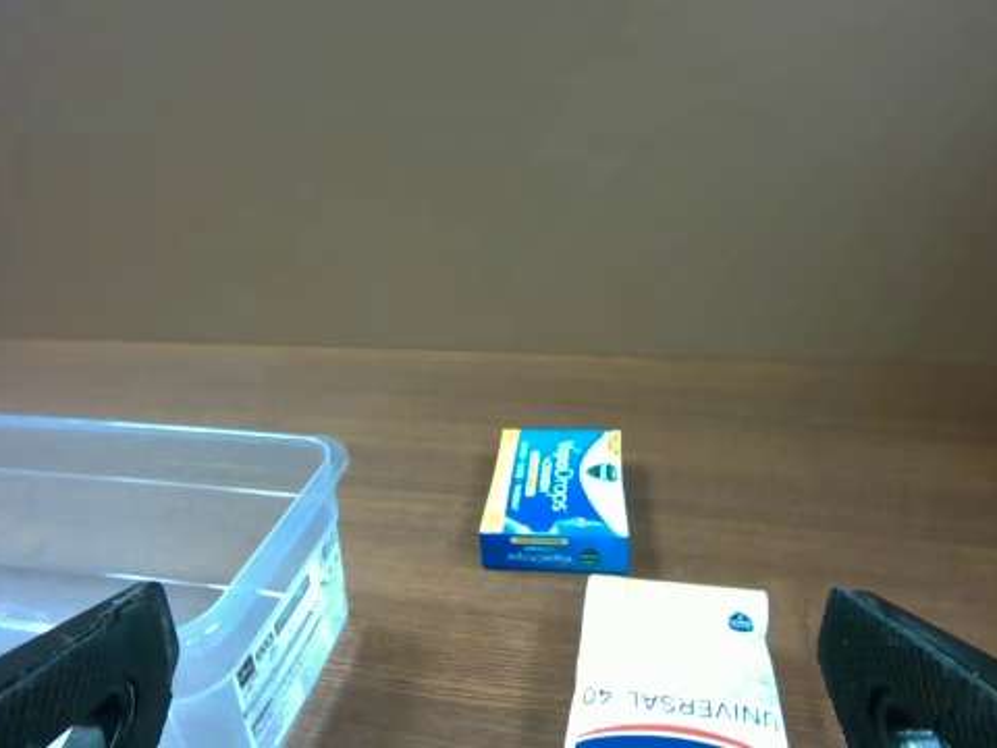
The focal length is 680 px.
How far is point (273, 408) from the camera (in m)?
0.570
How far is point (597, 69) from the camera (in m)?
0.524
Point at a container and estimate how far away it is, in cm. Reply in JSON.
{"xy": [25, 512], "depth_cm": 37.9}
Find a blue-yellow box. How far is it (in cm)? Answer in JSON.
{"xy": [555, 508], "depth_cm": 39.0}
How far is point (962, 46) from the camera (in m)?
0.474
